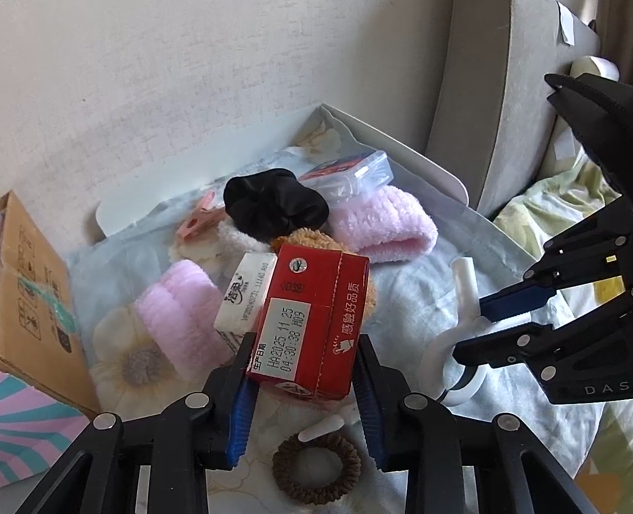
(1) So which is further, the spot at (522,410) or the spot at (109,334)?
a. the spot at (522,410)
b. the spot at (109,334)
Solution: b.
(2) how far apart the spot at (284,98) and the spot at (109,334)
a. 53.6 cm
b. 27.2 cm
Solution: b.
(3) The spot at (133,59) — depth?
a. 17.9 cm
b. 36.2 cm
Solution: a.
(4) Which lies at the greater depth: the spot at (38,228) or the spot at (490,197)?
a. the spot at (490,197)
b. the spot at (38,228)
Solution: a.
